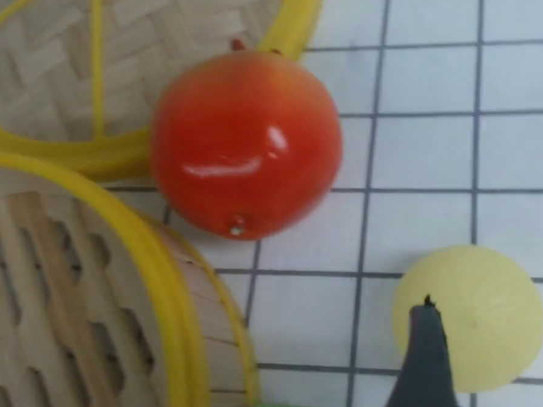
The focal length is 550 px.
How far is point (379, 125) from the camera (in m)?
0.274
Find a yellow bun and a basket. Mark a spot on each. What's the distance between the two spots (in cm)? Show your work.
Yellow bun: pixel (480, 287), depth ≈ 20.1 cm
Basket: pixel (93, 332), depth ≈ 23.4 cm
Offset in the image plane ≈ 15.7 cm
Depth offset = 23.4 - 20.1 = 3.3 cm
Straight-line distance = sqrt(offset in the image plane^2 + depth offset^2) = sqrt(15.7^2 + 3.3^2) = 16.0 cm
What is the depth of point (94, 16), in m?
0.284
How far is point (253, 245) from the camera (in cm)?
26.2
